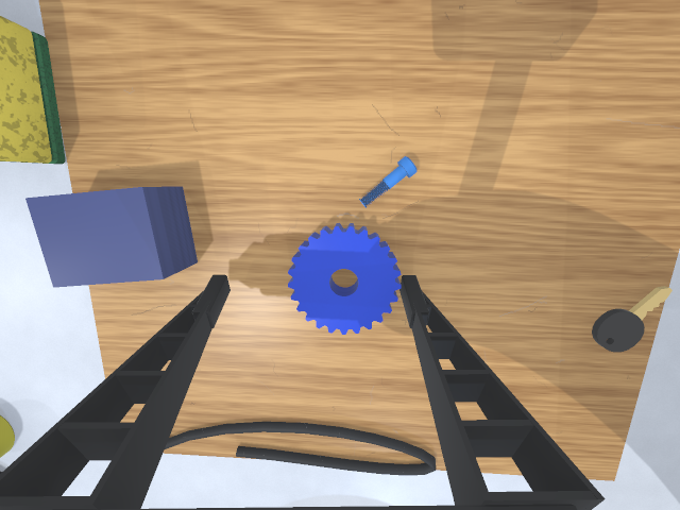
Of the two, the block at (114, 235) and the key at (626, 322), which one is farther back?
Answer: The key.
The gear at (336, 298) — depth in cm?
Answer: Roughly 14.8 cm.
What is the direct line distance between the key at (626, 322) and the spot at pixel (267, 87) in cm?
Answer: Roughly 21.3 cm.
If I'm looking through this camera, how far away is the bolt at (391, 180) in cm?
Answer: Roughly 14.0 cm.
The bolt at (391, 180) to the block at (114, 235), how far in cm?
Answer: Roughly 12.4 cm.
